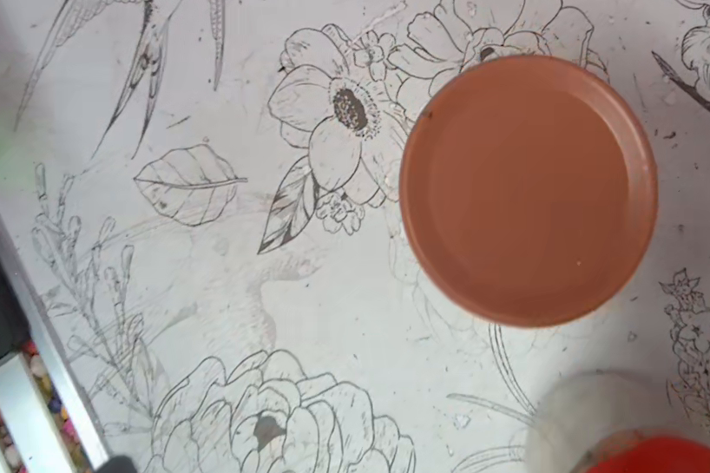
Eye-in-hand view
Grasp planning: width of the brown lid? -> 8.0 cm
